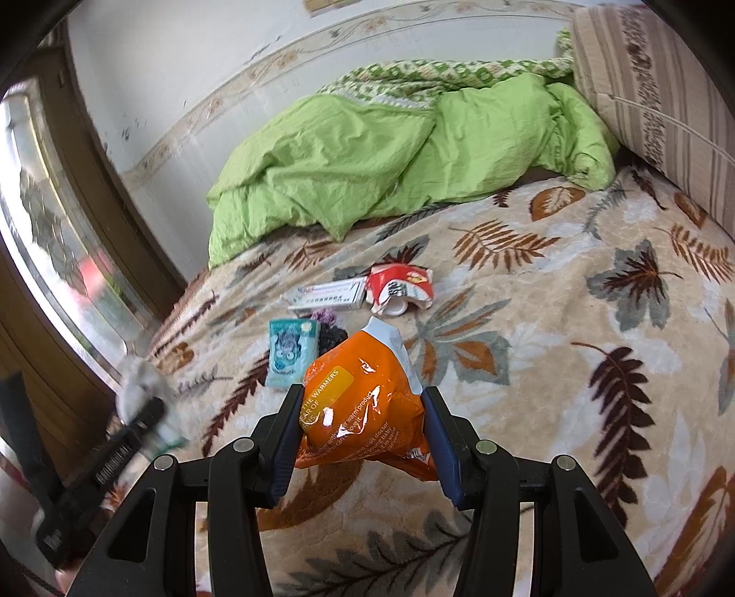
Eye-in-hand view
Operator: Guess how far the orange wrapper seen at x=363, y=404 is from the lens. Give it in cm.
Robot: About 10.8 cm.
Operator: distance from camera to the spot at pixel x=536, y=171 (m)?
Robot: About 0.476 m.
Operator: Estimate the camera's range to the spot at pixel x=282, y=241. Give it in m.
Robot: About 0.641 m.
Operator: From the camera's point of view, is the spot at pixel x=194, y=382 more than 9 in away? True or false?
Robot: True.
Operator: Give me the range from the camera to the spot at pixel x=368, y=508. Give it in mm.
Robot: About 170 mm.
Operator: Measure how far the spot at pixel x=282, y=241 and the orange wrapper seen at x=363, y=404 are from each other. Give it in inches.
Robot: About 23.9 in.
